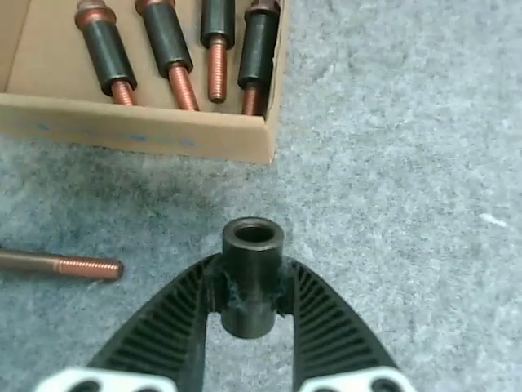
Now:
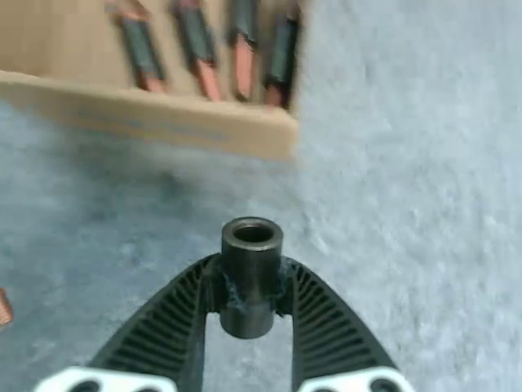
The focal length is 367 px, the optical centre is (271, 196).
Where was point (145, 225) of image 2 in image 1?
[119, 241]
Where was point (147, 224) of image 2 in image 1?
[120, 240]
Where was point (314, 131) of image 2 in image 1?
[294, 129]
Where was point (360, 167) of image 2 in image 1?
[344, 165]
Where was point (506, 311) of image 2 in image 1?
[507, 309]
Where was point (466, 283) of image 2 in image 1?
[464, 282]
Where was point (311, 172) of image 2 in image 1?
[293, 173]
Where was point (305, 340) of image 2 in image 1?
on the gripper
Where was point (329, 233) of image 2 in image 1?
[315, 238]
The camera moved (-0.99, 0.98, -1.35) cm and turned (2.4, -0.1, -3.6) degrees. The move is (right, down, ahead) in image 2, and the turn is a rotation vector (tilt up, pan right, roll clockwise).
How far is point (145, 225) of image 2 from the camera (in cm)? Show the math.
Same point in image 1: (119, 241)
Lens distortion: small
Corrected for the turn = (119, 241) rotated by (-2.4, 0.1, 3.6) degrees = (116, 247)
Shift in x = 116 - 145 = -29 px
Pixels from centre = 116 - 271 = -155 px
Depth = (focal length * move right - pixels from centre * move ahead) / shift = (367 * (-0.99) - (-155) * (-1.35)) / (-29) = (-363.33 - 209.25) / (-29) = -572.58 / (-29) = 19.7 cm
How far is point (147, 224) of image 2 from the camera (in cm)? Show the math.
Same point in image 1: (120, 240)
Lens distortion: small
Corrected for the turn = (120, 240) rotated by (-2.4, 0.1, 3.6) degrees = (117, 246)
Shift in x = 117 - 147 = -30 px
Pixels from centre = 117 - 271 = -154 px
Depth = (focal length * move right - pixels from centre * move ahead) / shift = (367 * (-0.99) - (-154) * (-1.35)) / (-30) = (-363.33 - 207.9) / (-30) = -571.23 / (-30) = 19.0 cm
